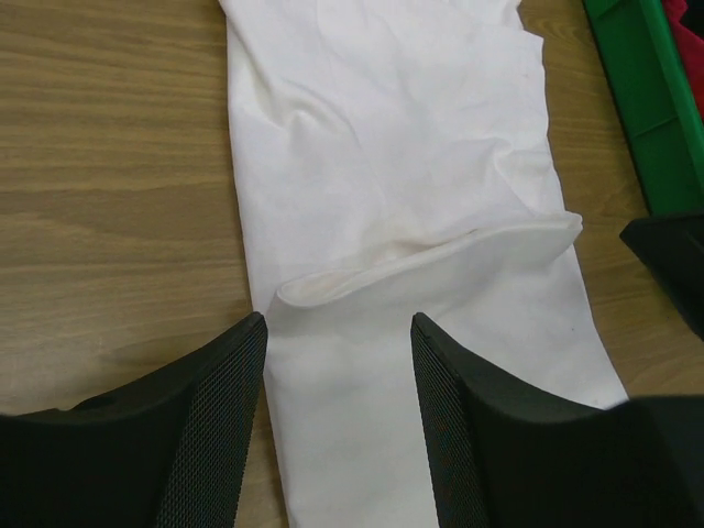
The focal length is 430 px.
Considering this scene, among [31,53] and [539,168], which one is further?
[539,168]

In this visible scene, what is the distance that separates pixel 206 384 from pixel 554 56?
17.06 inches

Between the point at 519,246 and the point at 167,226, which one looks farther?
the point at 519,246

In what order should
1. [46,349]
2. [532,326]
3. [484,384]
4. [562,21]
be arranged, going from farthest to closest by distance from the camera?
1. [562,21]
2. [532,326]
3. [46,349]
4. [484,384]

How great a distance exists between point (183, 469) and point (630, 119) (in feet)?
1.563

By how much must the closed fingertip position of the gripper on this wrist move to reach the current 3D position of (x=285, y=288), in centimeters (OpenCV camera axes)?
(-2.7, -0.9, 6.0)

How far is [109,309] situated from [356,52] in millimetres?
219

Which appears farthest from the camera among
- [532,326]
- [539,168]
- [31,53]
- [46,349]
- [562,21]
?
[562,21]

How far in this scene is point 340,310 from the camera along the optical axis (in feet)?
0.731

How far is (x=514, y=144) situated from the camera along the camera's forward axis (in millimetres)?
337

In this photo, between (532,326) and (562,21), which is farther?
(562,21)

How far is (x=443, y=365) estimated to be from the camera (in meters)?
0.096

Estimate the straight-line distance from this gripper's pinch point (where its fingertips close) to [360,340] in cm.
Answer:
9.3

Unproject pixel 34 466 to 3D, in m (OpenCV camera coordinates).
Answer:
(-0.035, 0.022, 0.047)

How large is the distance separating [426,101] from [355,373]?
0.644 ft

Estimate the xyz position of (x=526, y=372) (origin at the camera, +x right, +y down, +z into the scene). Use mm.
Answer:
(115, 69, 287)

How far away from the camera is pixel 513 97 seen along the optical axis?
1.133 feet

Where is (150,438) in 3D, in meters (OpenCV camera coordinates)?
(-0.031, 0.026, 0.065)

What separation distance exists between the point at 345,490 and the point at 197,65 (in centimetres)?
24.4

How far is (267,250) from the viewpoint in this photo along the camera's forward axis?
22.3 cm

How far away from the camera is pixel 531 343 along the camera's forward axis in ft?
0.973

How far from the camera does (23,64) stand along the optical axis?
20.1cm

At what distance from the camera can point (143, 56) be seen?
8.91 inches

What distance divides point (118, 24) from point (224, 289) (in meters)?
0.151

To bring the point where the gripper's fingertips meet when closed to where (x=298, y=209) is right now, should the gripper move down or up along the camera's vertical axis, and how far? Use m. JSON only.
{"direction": "up", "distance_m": 0.051}

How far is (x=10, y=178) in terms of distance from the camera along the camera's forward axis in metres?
0.189

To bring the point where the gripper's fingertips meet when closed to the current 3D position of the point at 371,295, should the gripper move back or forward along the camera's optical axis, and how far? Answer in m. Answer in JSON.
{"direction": "forward", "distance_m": 0.080}
